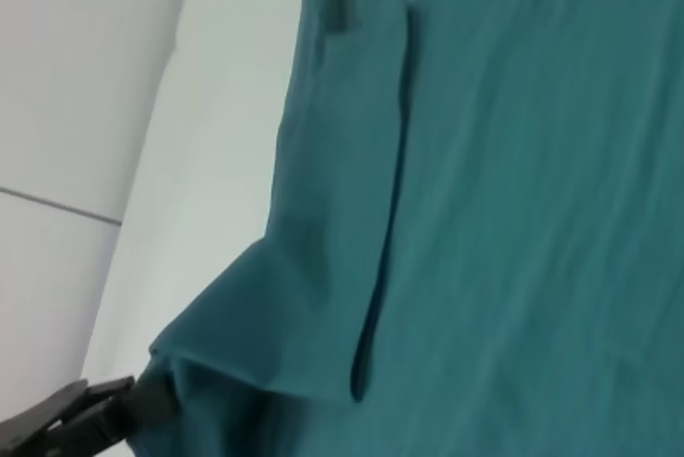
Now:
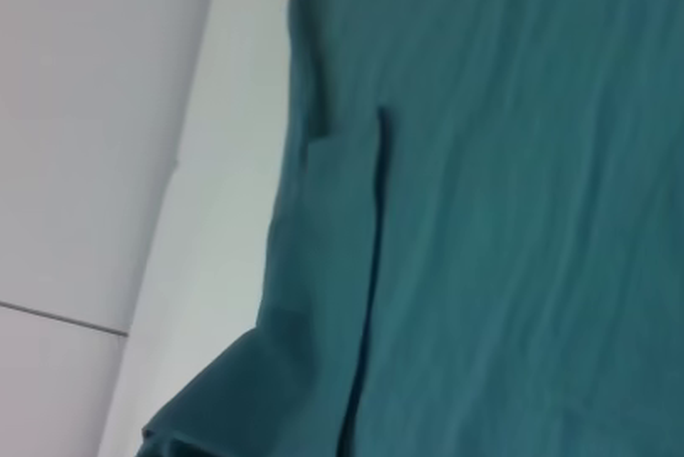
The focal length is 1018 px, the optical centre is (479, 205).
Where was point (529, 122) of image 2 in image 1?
[585, 33]
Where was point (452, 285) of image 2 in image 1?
[488, 208]
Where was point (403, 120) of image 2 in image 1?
[434, 21]
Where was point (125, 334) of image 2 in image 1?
[118, 223]
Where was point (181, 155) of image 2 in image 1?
[179, 40]
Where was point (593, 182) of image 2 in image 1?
[662, 108]
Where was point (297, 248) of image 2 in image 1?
[310, 152]
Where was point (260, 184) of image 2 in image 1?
[267, 78]
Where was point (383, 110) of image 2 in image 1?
[411, 8]
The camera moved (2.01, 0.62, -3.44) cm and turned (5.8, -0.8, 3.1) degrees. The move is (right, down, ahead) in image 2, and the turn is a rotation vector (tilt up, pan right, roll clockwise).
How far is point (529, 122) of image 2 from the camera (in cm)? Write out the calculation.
Match in image 1: (585, 33)
Lens distortion: small
Without the rotation = (585, 33) rotated by (-5.8, 0.8, -3.1) degrees = (591, 132)
Disparity in x = 591 - 529 = 62 px
Pixels from centre = 591 - 479 = 112 px
Depth = (focal length · move right - pixels from centre · move ahead) / disparity = (1018 · 2.01 - 112 · (-3.44)) / 62 = (2046.18 - (-385.28)) / 62 = 2431.46 / 62 = 39.2 cm
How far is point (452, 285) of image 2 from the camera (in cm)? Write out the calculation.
Match in image 1: (488, 208)
Lens distortion: small
Without the rotation = (488, 208) rotated by (-5.8, 0.8, -3.1) degrees = (505, 311)
Disparity in x = 505 - 452 = 53 px
Pixels from centre = 505 - 479 = 26 px
Depth = (focal length · move right - pixels from centre · move ahead) / disparity = (1018 · 2.01 - 26 · (-3.44)) / 53 = (2046.18 - (-89.44)) / 53 = 2135.62 / 53 = 40.3 cm
